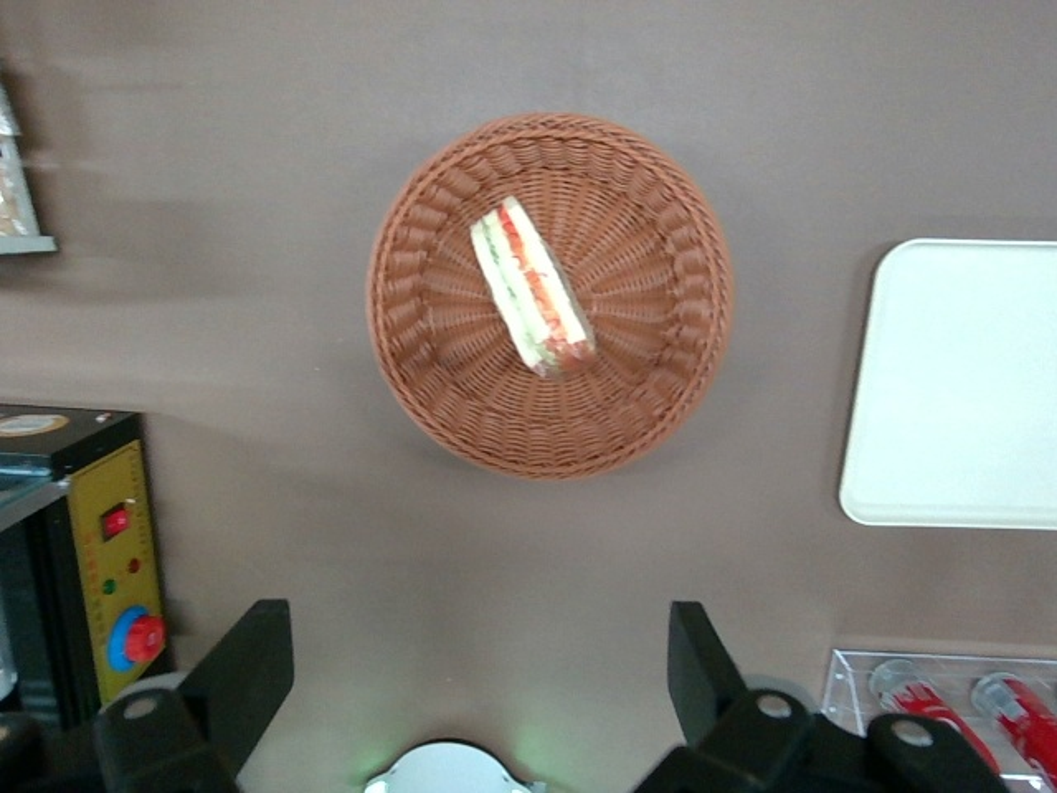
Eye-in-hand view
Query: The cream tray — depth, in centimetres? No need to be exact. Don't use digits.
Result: fifty-eight centimetres
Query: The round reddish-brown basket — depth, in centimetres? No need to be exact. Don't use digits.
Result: fifty-six centimetres
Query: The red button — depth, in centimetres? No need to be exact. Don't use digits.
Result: fifty-nine centimetres
